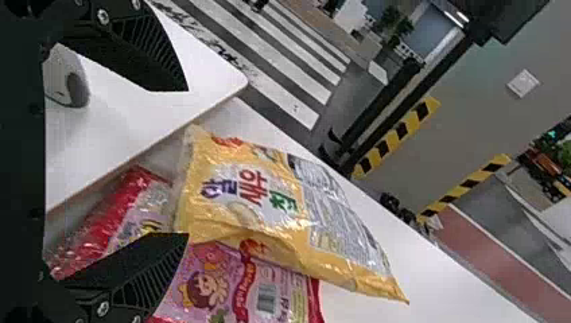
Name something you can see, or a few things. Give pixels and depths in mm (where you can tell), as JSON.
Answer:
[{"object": "pink packaging", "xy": [222, 285], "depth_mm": 244}, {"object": "yellow bag", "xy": [256, 195]}]

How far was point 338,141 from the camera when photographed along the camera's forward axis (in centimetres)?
259.7

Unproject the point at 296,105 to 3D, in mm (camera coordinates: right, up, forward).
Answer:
(62, 495, 2656)

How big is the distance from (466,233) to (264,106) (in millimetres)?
2168

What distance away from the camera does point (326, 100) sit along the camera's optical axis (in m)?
3.252

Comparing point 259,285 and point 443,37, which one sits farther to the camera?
point 443,37

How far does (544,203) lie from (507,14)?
20.747ft

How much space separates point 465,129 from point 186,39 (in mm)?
2001

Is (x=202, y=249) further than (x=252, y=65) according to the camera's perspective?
No

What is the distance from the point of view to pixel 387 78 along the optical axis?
7.089 metres

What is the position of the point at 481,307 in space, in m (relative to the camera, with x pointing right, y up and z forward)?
(0.370, -0.285, 0.560)

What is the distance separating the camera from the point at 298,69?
341.8 centimetres

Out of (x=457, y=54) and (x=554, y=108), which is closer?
(x=457, y=54)

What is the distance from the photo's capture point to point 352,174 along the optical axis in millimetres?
2318

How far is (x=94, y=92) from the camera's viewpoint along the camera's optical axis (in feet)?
1.039

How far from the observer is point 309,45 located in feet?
15.428

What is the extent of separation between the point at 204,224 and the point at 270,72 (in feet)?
9.085

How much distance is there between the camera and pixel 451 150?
6.748ft
